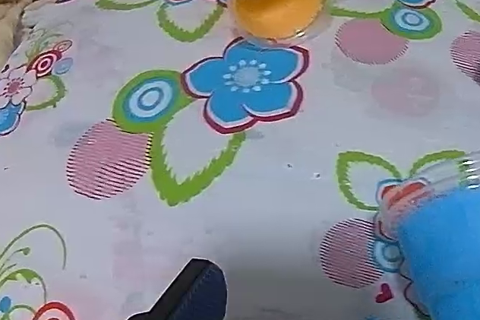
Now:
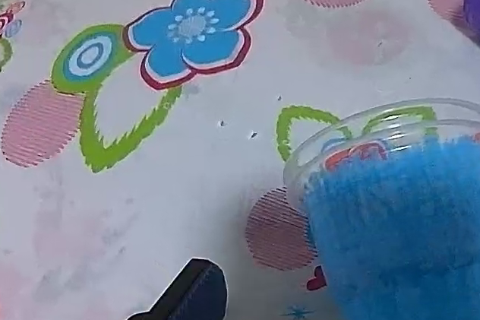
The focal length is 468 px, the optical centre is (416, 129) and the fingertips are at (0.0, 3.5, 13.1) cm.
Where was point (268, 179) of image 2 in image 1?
[335, 213]
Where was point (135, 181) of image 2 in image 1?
[211, 214]
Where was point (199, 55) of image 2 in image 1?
[258, 103]
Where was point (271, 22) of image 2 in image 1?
[319, 76]
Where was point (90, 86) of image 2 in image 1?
[154, 127]
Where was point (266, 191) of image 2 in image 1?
[335, 223]
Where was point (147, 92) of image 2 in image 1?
[213, 135]
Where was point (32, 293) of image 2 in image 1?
[114, 314]
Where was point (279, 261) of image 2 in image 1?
[350, 280]
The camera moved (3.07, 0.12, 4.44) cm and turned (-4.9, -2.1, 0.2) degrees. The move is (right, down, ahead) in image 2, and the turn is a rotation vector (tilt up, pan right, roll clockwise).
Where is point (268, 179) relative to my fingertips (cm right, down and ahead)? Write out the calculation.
Match in image 1: (335, 213)
Lens distortion: small
Corrected for the turn = (335, 213) rotated by (4.9, 2.1, -0.2) degrees = (354, 172)
Shift in x = 354 − 268 = 86 px
Pixels from centre = 354 − 416 = -62 px
Depth = (focal length × move right − pixels from centre × move ahead) / shift = (468 × 3.07 − (-62) × 4.44) / 86 = (1436.76 − (-275.28)) / 86 = 1712.04 / 86 = 19.9 cm
Right of the camera ≈ -6.6 cm
Down from the camera ≈ 2.2 cm
Offset = (right, down, depth) − fingertips = (-6.6, 2.2, 19.9) − (0.0, 3.5, 13.1) = (-6.6, -1.3, 6.8) cm
Would the fingertips close on that exact spot? no
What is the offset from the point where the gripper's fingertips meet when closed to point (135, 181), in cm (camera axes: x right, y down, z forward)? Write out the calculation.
Match in image 1: (211, 214)
Lens distortion: too large to triangulate
Depth ≈ 18.2 cm
Right of the camera ≈ -12.6 cm
Down from the camera ≈ 2.3 cm
Offset = (right, down, depth) − fingertips = (-12.6, 2.3, 18.2) − (0.0, 3.5, 13.1) = (-12.6, -1.2, 5.1) cm
Would the fingertips close on that exact spot? no
